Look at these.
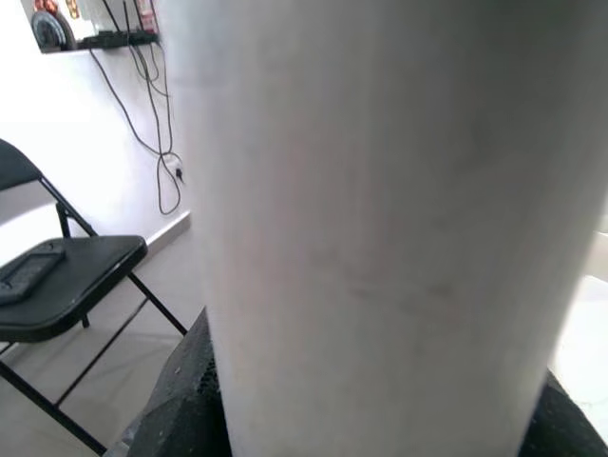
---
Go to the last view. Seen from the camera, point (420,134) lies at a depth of 4.4cm.
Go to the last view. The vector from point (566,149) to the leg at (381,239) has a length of 2.4cm.
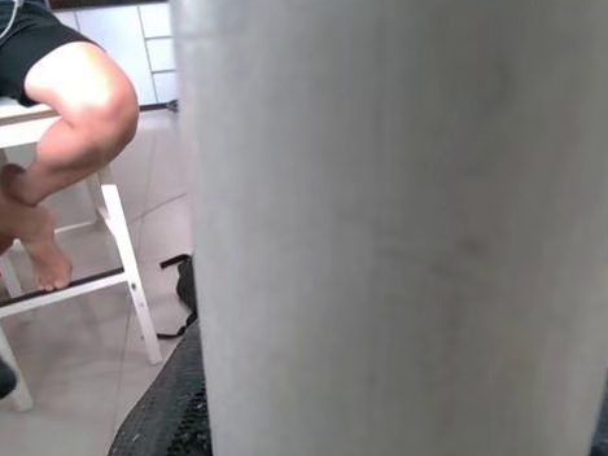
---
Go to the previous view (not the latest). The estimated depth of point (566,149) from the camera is 4.6cm.
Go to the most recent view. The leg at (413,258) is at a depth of 4.7cm.
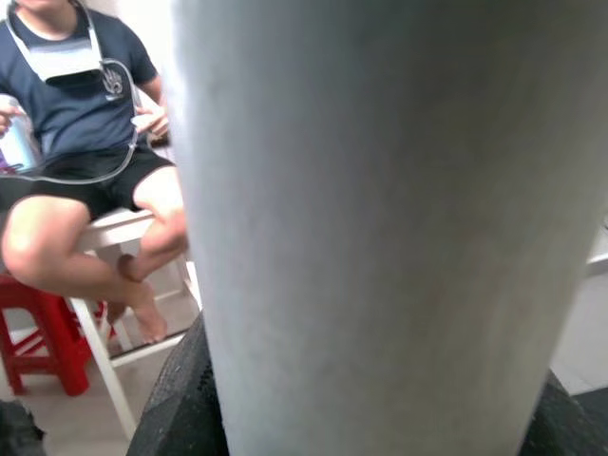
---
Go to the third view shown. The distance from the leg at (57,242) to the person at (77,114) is 37.9cm.
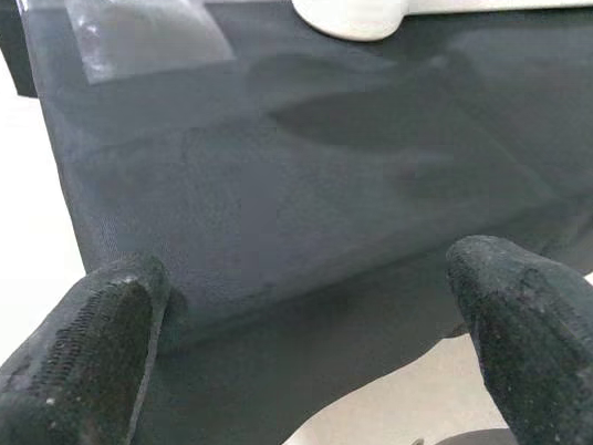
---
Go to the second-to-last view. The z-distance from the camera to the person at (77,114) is 102.7cm.
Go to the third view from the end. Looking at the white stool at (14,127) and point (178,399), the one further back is the white stool at (14,127).
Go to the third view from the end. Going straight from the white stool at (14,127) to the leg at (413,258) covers 104.3cm.
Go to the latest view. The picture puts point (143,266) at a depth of 8.9cm.
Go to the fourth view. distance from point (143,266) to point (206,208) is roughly 4.6cm
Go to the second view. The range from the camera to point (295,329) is 5.1cm.
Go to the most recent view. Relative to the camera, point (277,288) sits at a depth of 12.2cm.
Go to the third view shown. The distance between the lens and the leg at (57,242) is 86.2cm.
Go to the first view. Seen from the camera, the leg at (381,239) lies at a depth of 4.9cm.
